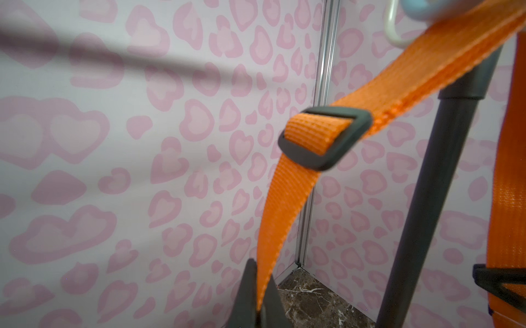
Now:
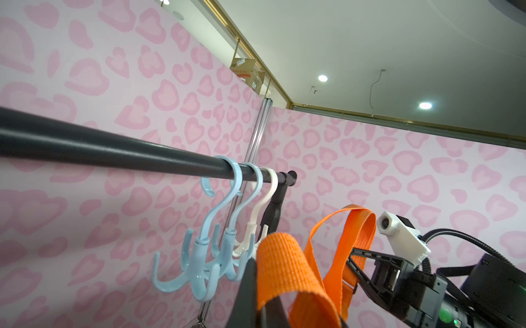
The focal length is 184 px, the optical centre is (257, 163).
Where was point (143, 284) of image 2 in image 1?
[231, 227]
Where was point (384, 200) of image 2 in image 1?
out of view
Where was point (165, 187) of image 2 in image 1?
[225, 101]
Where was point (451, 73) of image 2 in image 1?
out of view
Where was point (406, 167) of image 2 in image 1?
out of view
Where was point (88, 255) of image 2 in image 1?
[158, 192]
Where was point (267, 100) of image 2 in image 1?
out of view
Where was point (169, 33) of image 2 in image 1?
out of view
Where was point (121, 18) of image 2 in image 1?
out of view
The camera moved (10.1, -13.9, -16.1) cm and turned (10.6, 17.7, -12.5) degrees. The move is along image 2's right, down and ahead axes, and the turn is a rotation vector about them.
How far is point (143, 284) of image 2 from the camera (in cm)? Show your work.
Match in image 1: (231, 227)
Lens distortion: small, but non-square pixels can throw off triangulation
Depth by eye ≈ 54.1 cm
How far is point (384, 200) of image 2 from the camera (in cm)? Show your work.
Match in image 1: out of view, so can't triangulate
Depth by eye ≈ 57.7 cm
